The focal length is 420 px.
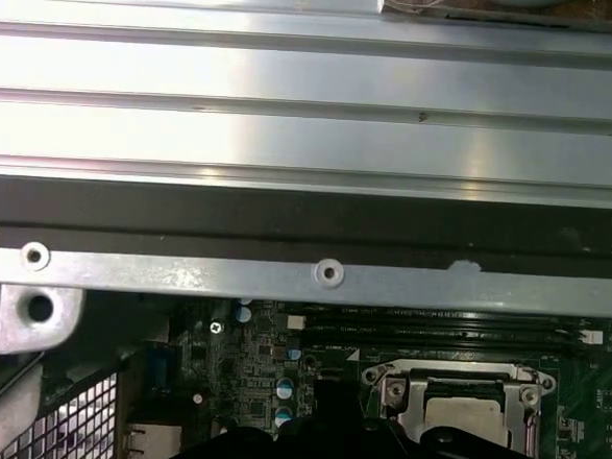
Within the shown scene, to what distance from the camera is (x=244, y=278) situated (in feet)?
0.228

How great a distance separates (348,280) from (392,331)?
0.516ft

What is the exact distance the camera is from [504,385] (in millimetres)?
208

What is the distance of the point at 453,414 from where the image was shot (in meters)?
0.206

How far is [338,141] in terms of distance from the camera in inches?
9.71

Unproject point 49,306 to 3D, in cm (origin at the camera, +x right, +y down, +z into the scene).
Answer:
(-4.6, 1.4, 7.4)

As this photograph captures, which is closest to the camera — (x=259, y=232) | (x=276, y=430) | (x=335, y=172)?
(x=259, y=232)

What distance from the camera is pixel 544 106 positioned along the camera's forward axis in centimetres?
25.1

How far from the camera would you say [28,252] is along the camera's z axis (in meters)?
0.070

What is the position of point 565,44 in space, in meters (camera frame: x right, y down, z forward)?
(0.159, -0.113, 0.251)

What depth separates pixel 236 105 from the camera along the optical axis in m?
0.247

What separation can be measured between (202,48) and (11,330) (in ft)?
0.713

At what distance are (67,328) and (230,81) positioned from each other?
0.670 ft

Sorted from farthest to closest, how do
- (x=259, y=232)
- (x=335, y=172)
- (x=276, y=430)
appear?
(x=335, y=172) → (x=276, y=430) → (x=259, y=232)

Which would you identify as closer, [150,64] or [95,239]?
[95,239]

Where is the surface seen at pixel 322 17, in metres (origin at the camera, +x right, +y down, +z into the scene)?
(0.010, -0.128, 0.250)

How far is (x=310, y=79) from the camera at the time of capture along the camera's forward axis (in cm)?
24.9

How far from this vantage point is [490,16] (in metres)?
0.245

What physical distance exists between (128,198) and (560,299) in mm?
75

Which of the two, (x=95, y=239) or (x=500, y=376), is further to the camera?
(x=500, y=376)

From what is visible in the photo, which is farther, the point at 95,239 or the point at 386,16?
the point at 386,16

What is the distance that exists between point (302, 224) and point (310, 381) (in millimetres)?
166

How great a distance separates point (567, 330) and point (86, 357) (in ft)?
0.713
